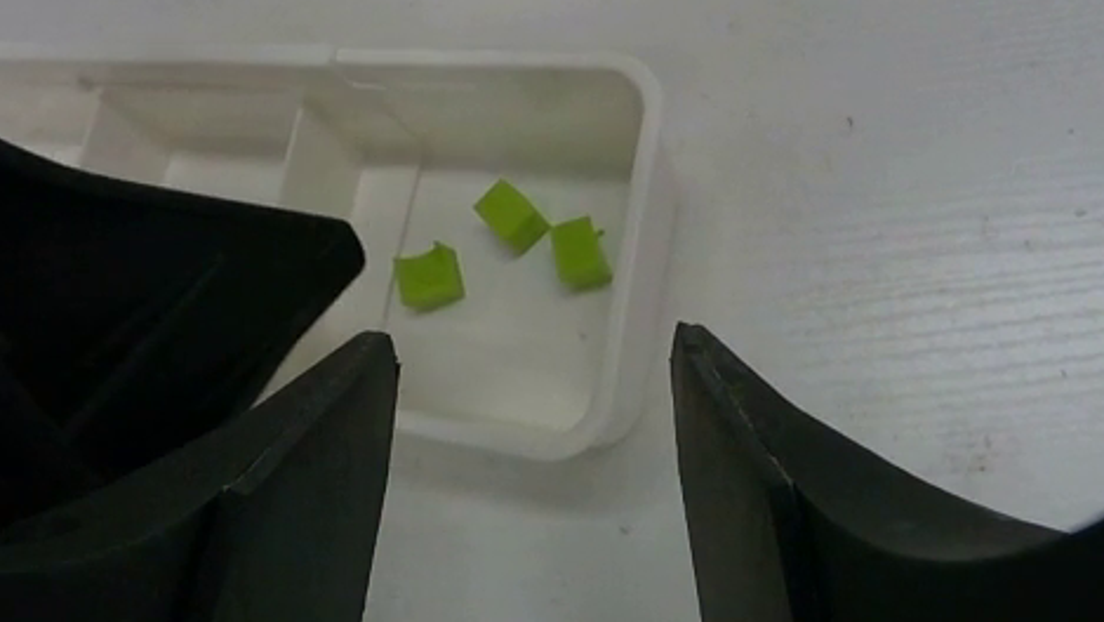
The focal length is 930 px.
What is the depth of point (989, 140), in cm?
25.2
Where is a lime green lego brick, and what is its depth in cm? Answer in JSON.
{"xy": [509, 215], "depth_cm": 27.7}
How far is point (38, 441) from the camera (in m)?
0.135
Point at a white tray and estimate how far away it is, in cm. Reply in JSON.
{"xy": [384, 140], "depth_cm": 30.0}
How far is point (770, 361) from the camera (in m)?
0.255
